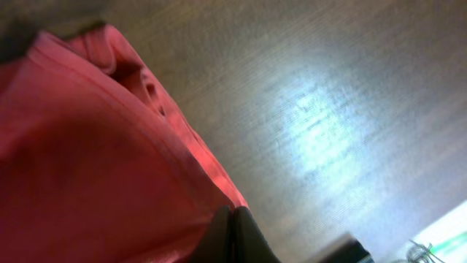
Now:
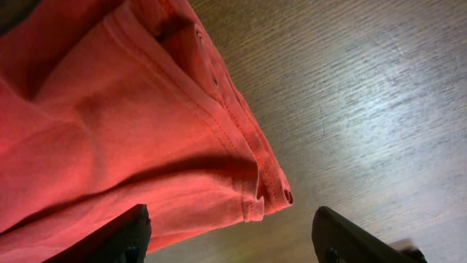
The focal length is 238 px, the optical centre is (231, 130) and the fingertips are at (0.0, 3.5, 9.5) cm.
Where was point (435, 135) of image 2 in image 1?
[344, 145]
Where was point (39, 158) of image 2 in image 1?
out of view
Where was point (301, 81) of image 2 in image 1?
[236, 117]
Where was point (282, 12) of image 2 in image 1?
[211, 68]
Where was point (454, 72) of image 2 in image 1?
[343, 98]
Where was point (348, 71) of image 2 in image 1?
[269, 105]
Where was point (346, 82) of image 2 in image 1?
[270, 114]
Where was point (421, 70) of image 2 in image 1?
[321, 99]
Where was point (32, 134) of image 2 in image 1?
out of view
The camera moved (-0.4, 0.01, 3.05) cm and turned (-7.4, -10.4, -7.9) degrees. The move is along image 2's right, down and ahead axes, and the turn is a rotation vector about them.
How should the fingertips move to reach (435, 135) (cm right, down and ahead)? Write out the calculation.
In image 1: (344, 145)
Lens distortion: small
Without the rotation = (344, 145) rotated by (7.4, 10.4, 7.9) degrees = (400, 134)
Disparity in x = 400 − 435 = -35 px
Pixels from centre = 400 − 231 = 169 px
Depth = (focal length × move right − pixels from centre × move ahead) ÷ disparity = (238 × (-0.4) − 169 × 3.05) ÷ (-35) = (-95.2 − 515.45) ÷ (-35) = -610.65 ÷ (-35) = 17.4 cm
Right of the camera ≈ 15.2 cm
Down from the camera ≈ 0.4 cm
From the fingertips = (right, down, depth) − fingertips = (15.2, 0.4, 17.4) − (0.0, 3.5, 9.5) = (15.2, -3.1, 7.9) cm
Is that point where the fingertips would close? no
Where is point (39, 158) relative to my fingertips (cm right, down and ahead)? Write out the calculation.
In image 1: out of view, so can't triangulate
Depth ≈ 16.5 cm
Right of the camera ≈ -13.5 cm
Down from the camera ≈ 1.9 cm
From the fingertips = (right, down, depth) − fingertips = (-13.5, 1.9, 16.5) − (0.0, 3.5, 9.5) = (-13.5, -1.6, 7.0) cm
Is that point where the fingertips would close? no
